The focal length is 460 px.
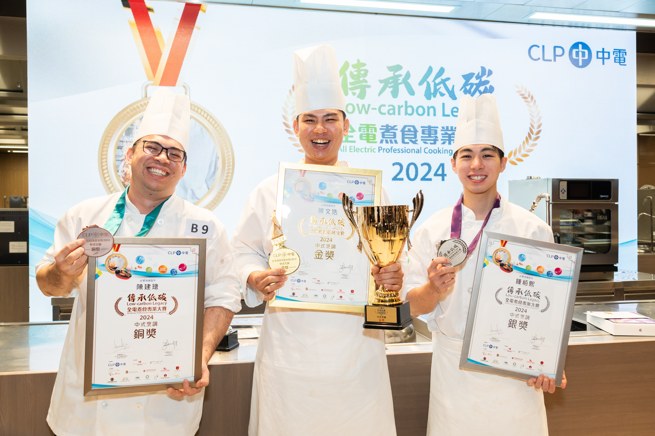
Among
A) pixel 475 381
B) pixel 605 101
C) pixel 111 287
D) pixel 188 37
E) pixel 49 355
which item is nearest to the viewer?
pixel 111 287

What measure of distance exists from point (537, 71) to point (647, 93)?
5.98 ft

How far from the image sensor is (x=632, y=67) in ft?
17.7

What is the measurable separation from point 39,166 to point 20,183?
139 inches

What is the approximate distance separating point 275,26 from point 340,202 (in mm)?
3426

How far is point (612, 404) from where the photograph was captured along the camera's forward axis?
2172 millimetres

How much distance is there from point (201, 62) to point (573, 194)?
3.77 meters

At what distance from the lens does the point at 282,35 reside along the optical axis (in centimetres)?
454

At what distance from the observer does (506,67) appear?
5.00 metres

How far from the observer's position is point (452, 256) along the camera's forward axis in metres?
1.49

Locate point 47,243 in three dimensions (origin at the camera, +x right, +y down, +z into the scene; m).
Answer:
(-2.52, 0.23, 4.18)

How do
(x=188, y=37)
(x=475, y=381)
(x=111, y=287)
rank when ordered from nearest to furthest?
(x=111, y=287) → (x=475, y=381) → (x=188, y=37)

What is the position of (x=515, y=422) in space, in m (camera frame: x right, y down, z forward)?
(0.66, 0.72, 1.63)

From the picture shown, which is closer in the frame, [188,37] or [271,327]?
[271,327]

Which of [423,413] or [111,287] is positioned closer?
[111,287]

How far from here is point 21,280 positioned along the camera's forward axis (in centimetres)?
525

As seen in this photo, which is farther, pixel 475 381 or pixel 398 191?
pixel 398 191

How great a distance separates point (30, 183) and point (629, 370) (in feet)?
15.1

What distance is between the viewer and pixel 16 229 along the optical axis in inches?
204

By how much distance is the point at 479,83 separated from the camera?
4914 mm

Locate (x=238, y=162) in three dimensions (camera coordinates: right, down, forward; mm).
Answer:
(-857, -531, 4477)

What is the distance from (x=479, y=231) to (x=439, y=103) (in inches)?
133

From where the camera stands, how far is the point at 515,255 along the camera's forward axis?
1562mm
